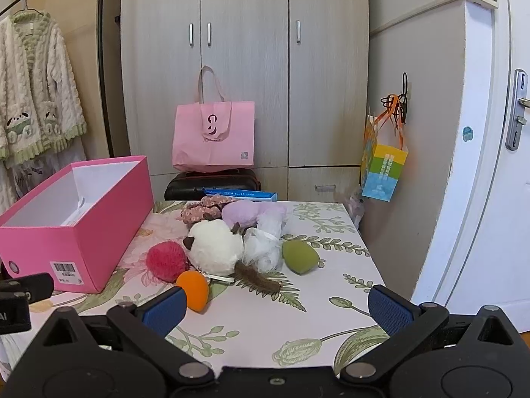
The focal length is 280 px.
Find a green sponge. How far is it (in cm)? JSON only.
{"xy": [300, 258], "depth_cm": 37.5}
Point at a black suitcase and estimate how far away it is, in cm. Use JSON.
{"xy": [188, 186], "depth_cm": 100.8}
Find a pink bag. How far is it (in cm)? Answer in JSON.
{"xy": [214, 136], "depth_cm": 100.3}
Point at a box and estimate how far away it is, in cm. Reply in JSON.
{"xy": [73, 228], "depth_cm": 27.1}
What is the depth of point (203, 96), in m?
1.028
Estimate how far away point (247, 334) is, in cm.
29.3
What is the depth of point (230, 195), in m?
0.472
